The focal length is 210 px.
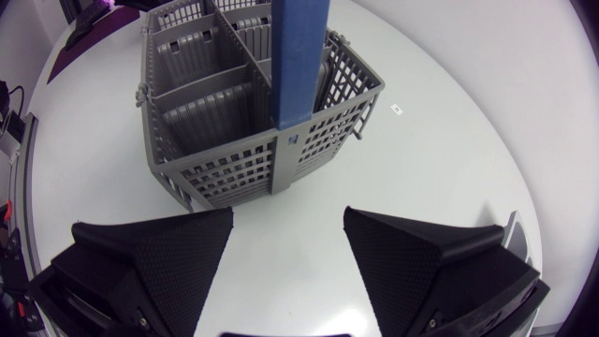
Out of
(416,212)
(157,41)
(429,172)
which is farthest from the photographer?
(429,172)

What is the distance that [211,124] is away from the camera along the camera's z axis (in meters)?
0.156

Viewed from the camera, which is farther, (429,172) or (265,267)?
(429,172)

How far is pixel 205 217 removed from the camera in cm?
7.7

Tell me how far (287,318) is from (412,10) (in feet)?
2.053

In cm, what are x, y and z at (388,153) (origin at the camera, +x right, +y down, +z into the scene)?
(12.2, -0.6, 24.6)

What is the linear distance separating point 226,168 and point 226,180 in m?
0.018

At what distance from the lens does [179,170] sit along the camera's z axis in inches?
3.71

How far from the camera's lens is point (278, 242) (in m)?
0.188

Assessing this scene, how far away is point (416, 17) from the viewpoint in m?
0.369

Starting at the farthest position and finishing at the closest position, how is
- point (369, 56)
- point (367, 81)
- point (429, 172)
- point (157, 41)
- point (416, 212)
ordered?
point (369, 56) → point (429, 172) → point (416, 212) → point (157, 41) → point (367, 81)

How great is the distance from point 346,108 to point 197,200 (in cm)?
11.7

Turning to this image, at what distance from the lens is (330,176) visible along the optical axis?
8.82 inches

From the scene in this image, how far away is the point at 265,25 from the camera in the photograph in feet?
0.571

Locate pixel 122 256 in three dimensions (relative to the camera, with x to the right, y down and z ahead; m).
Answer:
(-0.039, 0.023, 0.034)

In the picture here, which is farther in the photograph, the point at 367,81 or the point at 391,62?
the point at 391,62

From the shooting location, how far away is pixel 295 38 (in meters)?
0.067

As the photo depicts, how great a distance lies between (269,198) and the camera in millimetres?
206

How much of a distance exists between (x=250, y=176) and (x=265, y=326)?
0.465 ft

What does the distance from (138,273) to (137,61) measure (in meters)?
0.400

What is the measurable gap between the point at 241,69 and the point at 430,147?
0.271 meters

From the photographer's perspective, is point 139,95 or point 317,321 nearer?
point 139,95

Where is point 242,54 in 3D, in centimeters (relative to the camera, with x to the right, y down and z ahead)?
(-3.4, -7.4, 13.7)
